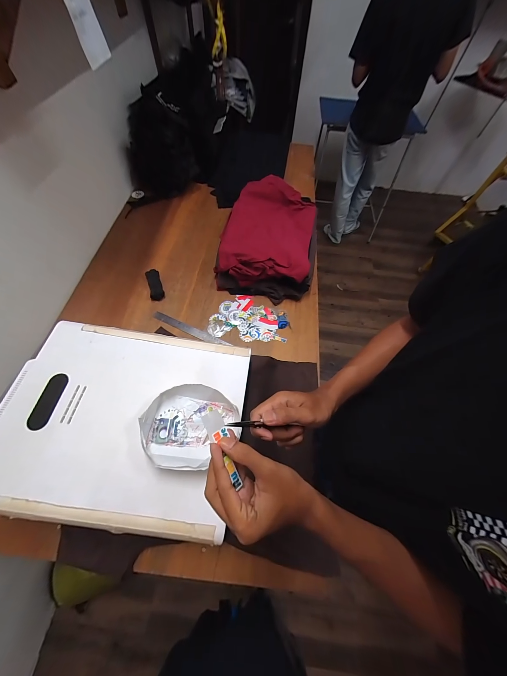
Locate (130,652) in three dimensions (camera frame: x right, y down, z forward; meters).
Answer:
(-0.523, 1.331, 1.018)

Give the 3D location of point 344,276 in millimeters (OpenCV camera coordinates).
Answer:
(776, -525, 2056)

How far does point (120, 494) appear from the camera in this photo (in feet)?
1.494

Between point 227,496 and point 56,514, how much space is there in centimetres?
41.3

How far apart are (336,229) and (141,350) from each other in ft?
7.178

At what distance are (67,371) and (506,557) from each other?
732 millimetres

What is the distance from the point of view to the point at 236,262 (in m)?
0.822

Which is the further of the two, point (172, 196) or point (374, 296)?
point (374, 296)

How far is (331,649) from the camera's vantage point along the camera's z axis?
1.016 metres

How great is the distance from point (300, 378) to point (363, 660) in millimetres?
1280

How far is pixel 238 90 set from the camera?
159.5 centimetres

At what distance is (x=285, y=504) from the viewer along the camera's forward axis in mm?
258

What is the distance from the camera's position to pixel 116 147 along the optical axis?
998 millimetres

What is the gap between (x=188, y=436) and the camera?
503 millimetres

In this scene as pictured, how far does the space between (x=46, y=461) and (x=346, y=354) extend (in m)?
1.628

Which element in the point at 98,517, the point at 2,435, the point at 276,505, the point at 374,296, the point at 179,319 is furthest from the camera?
the point at 374,296

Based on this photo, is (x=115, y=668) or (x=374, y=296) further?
(x=374, y=296)

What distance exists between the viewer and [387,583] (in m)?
0.272

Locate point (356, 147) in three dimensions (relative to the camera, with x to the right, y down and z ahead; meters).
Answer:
(0.687, -1.272, 1.604)

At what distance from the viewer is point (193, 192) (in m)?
1.173

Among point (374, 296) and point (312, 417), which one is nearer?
point (312, 417)

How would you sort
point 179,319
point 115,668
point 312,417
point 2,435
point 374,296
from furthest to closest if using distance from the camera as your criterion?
point 374,296 → point 115,668 → point 179,319 → point 2,435 → point 312,417

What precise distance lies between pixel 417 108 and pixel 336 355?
202.3 centimetres
